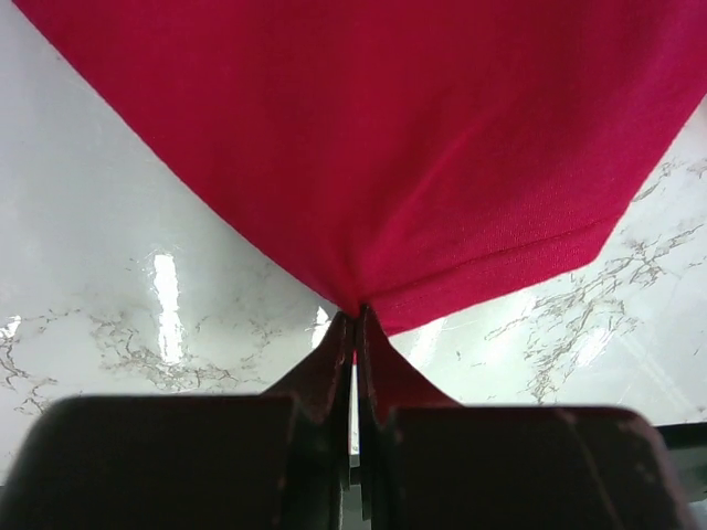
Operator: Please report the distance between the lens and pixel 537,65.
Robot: 0.10 meters
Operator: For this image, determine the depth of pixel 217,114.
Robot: 0.10 meters
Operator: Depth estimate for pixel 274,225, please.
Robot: 0.12 meters
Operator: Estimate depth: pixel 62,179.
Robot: 0.10 meters
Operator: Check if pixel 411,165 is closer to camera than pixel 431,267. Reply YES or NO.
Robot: YES
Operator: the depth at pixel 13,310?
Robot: 0.12 meters
